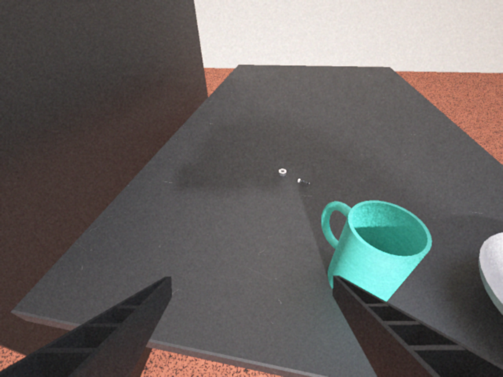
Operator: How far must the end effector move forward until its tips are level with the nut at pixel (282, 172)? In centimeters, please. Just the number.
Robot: 33
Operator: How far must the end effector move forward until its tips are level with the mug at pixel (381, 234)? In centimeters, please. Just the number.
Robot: 14
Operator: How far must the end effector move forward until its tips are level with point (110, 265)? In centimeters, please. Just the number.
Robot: 18
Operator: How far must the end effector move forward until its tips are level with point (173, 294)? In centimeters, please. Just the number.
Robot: 15
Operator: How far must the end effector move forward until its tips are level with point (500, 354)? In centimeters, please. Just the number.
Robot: 9
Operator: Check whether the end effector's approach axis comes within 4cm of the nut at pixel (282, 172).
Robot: no
